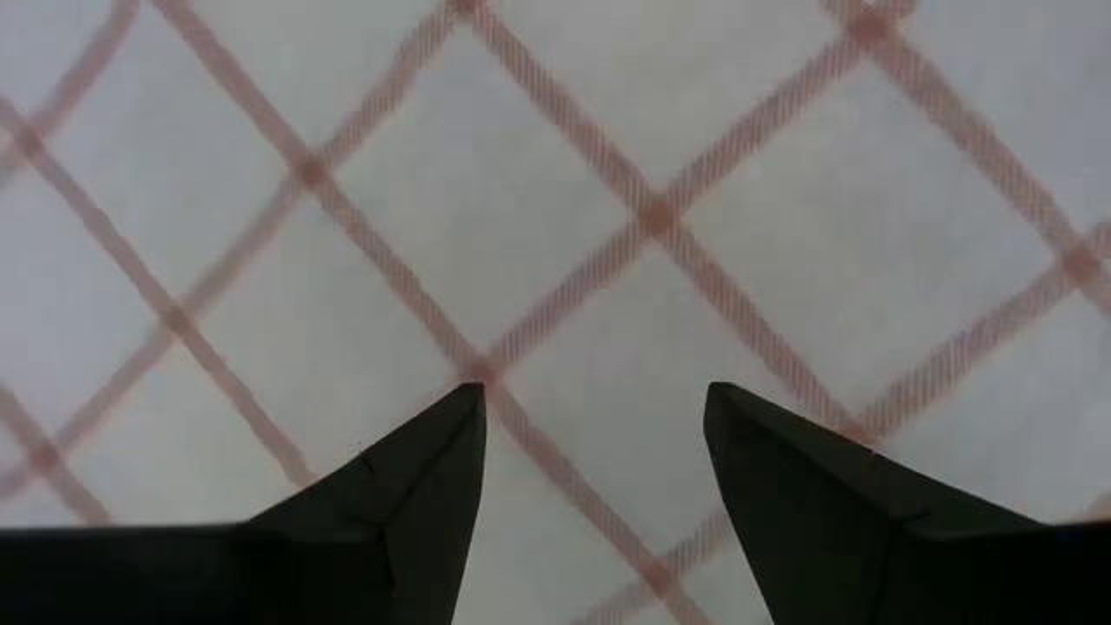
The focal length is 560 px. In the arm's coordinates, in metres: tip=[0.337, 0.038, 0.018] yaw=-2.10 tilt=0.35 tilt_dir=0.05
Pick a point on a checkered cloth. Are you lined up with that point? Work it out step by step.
Checkered cloth: at (596, 205)
Where the gripper would land: (622, 381)
Gap right in the image ≈ -0.007 m
Gap up in the image ≈ 0.043 m
Image right, in the arm's axes = (cos(yaw), sin(yaw)) = (cos(-2.10), sin(-2.10)) = (-0.505, -0.863)
Image up, in the arm's axes = (-sin(yaw), cos(yaw)) = (0.863, -0.505)
Move = gap right × image right + gap up × image up = -0.007 × (-0.505, -0.863) + 0.043 × (0.863, -0.505) = (0.041, -0.016) m
New position = tip + move = (0.337, 0.038) + (0.041, -0.016) = (0.378, 0.022) m
Distance to move = √(0.041² + (-0.016)²) = 0.044 m
Lined up (within 0.02 m)? 0.044 ≥ 0.02, so no
